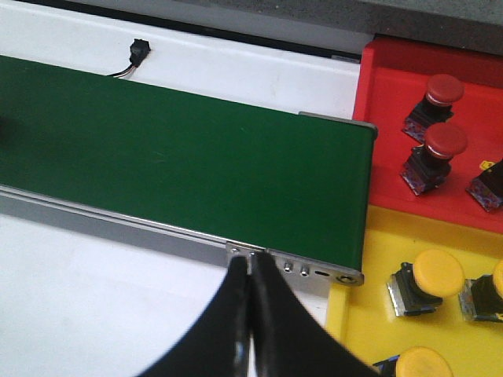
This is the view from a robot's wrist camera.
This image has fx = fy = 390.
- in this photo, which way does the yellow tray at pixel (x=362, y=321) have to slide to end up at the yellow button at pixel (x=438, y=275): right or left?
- right
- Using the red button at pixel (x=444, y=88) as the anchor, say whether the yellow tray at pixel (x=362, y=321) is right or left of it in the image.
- left
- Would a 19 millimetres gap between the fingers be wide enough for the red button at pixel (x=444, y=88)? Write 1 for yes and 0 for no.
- 0
